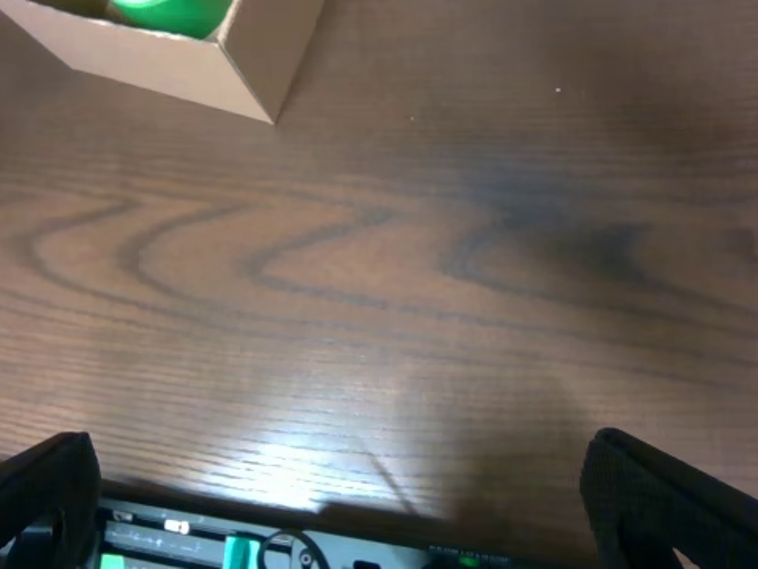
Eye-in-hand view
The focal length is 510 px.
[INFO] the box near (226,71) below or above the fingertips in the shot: above
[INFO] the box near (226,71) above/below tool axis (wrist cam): 2.3 inches up
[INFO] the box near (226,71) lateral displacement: 2.7 inches left
